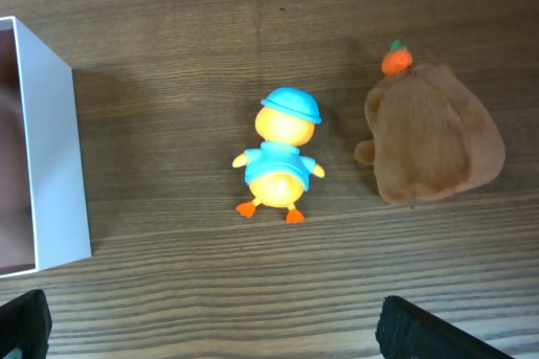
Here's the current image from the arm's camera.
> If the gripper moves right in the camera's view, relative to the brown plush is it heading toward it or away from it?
Toward it.
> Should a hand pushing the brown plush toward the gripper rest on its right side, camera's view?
Yes.
